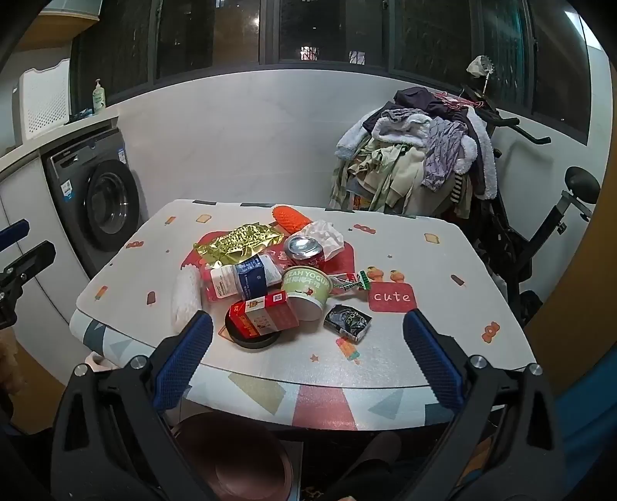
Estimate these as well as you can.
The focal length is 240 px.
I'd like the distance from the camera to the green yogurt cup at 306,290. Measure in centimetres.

approx. 33.7 cm

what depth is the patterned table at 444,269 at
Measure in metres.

approx. 0.475 m

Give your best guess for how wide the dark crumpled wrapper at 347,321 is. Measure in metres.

approx. 0.068 m

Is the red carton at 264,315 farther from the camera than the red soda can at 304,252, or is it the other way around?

the red soda can

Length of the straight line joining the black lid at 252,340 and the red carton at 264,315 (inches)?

approx. 1.9 in

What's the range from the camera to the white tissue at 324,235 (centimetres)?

approx. 49.6 cm

